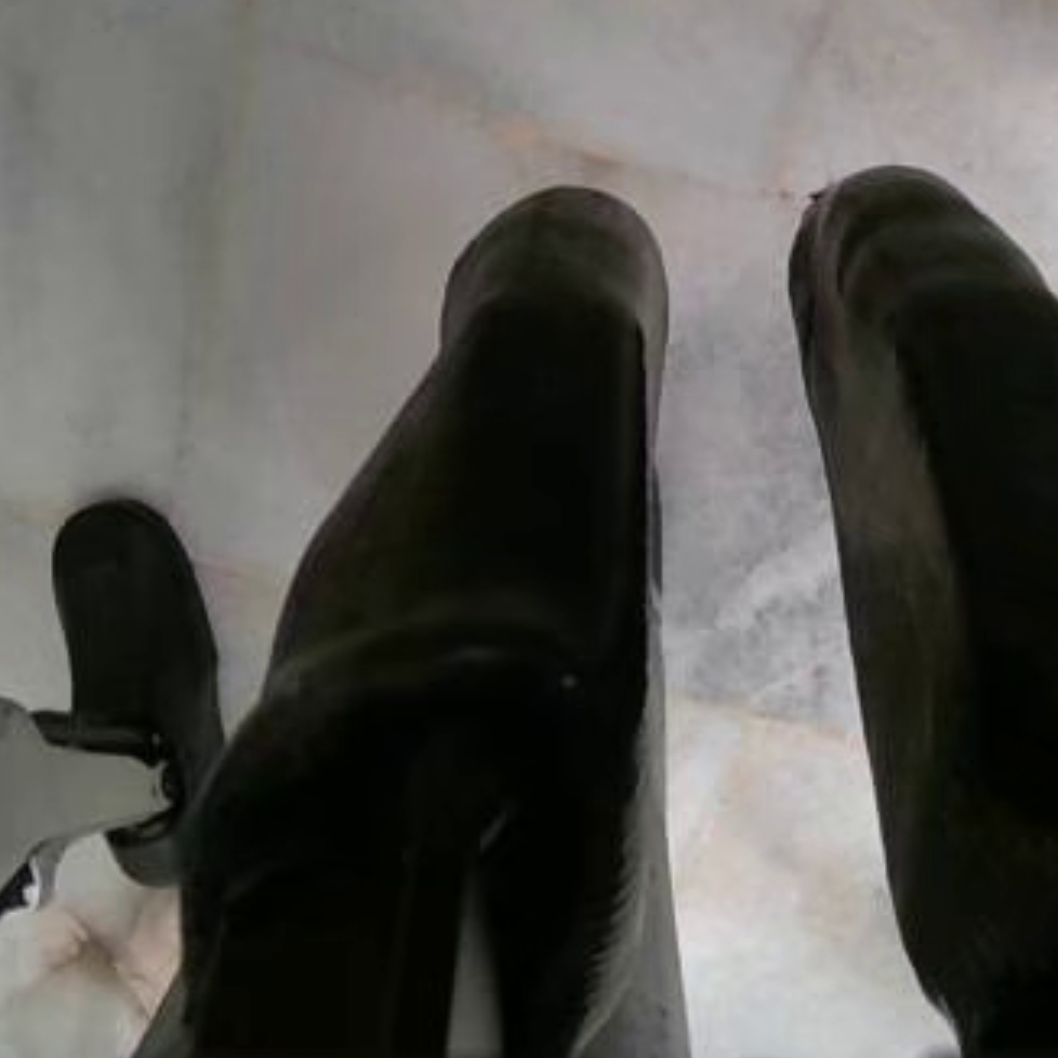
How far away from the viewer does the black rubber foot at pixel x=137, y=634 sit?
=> 64.2cm
